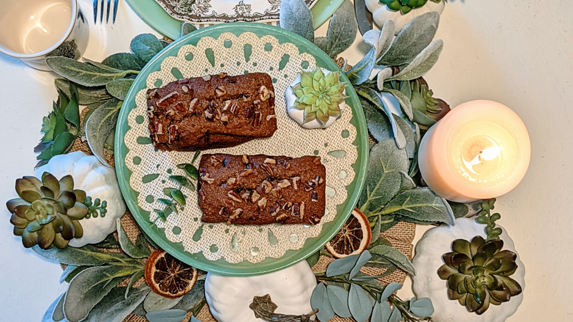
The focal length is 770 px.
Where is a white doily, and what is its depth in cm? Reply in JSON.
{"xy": [280, 144], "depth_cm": 71.6}
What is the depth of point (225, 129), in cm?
69.9
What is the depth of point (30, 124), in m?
0.77
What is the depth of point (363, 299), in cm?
71.7
